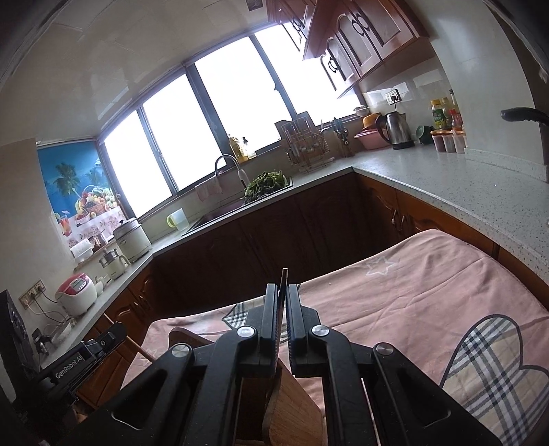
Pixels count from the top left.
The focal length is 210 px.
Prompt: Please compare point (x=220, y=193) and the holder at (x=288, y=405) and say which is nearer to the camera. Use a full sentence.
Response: Between point (x=220, y=193) and the holder at (x=288, y=405), the one that comes first in depth is the holder at (x=288, y=405).

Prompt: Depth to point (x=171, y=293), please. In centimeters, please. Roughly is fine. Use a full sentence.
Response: The distance from the camera to point (x=171, y=293) is 135 cm.

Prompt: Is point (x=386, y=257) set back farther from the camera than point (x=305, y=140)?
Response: No.

